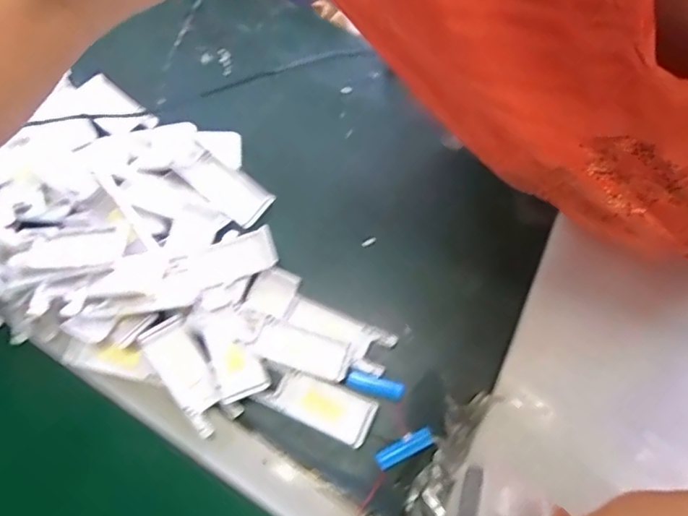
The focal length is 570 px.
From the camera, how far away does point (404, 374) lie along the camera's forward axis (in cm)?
50.0

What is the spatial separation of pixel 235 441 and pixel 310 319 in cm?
12.4

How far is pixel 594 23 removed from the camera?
23.9cm

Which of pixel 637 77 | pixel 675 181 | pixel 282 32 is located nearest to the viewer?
pixel 637 77

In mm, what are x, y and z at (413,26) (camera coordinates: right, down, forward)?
(33, -110, 270)

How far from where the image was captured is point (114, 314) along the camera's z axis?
507 millimetres

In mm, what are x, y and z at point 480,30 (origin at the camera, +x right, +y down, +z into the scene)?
(63, -104, 261)

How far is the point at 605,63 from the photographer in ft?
0.816

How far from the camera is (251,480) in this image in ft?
1.557

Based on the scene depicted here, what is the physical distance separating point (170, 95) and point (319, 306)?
0.952 feet

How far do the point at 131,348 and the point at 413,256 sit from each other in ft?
0.894

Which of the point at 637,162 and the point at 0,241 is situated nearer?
the point at 637,162

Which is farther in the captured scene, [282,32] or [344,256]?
[282,32]

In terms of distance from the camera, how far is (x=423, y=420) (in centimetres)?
48.7

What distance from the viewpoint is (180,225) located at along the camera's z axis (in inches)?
21.53

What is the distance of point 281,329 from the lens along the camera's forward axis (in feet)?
1.686

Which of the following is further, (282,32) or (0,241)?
(282,32)

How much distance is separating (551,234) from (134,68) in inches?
18.41

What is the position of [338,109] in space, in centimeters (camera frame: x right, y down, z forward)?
(-0.6, -15.7, 60.1)

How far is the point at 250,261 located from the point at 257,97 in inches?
7.53

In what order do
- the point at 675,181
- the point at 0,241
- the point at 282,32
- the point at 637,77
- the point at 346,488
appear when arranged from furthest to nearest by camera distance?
the point at 282,32 → the point at 0,241 → the point at 346,488 → the point at 675,181 → the point at 637,77

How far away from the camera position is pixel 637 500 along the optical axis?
0.294m

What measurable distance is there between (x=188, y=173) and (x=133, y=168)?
59 mm
